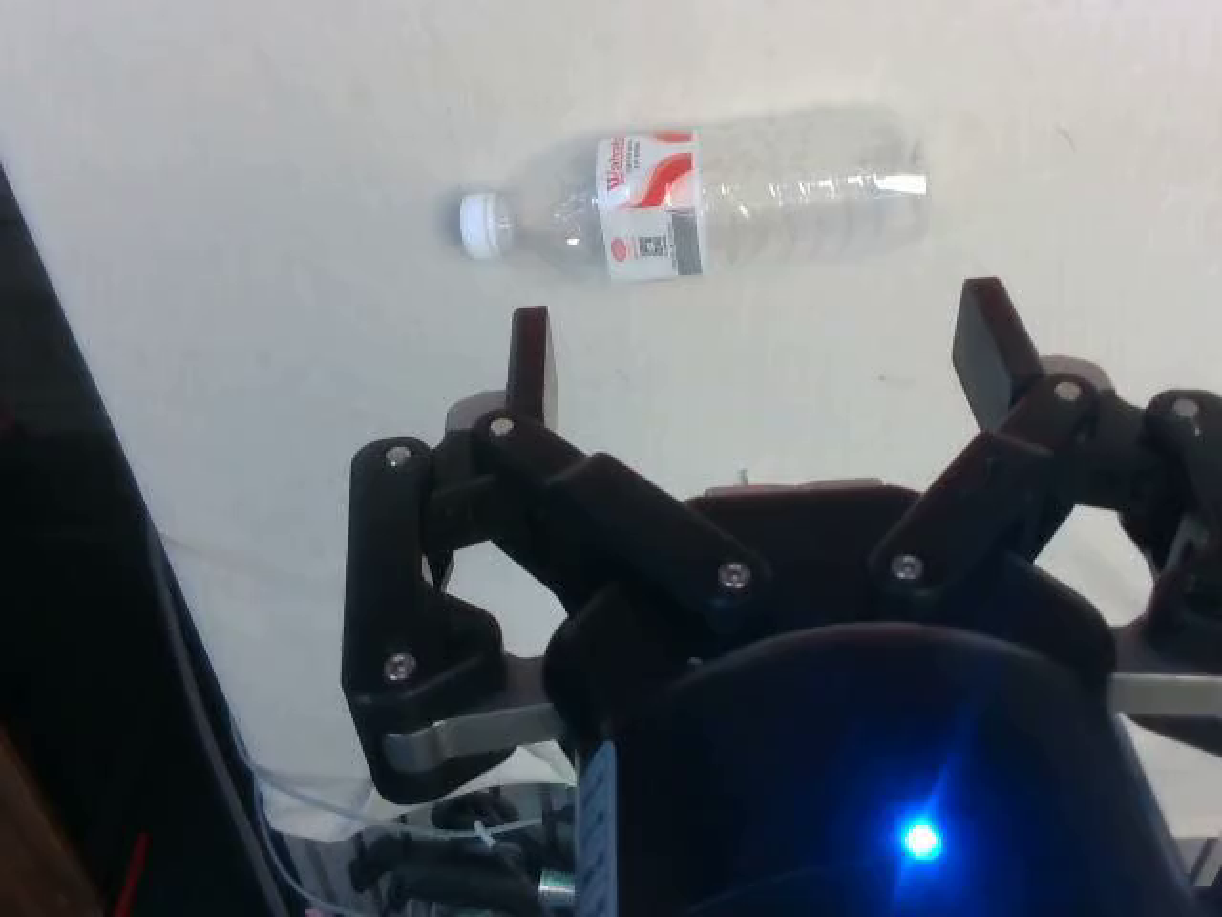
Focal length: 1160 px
Choose the object that is smaller in real life, the bottle or the printed red-and-white label.
(1) the printed red-and-white label
(2) the bottle
(1) the printed red-and-white label

The bottle doesn't move. Which way, right or left, does the white cap at (485, 224) need to travel in the image to reach it?
(1) right
(2) left
(1) right

What 3D move in camera directions (left/right, up/down, forward/back) takes the white cap at (485, 224) to the position of the printed red-and-white label at (646, 172)?
(1) right: 3.1 inches / up: 0.7 inches / back: 1.1 inches
(2) left: 3.1 inches / up: 0.7 inches / back: 1.1 inches
(1) right: 3.1 inches / up: 0.7 inches / back: 1.1 inches

Does the white cap at (485, 224) stay within the width that fits between gripper fingers opened to 2 inches?
(1) Yes
(2) No
(1) Yes

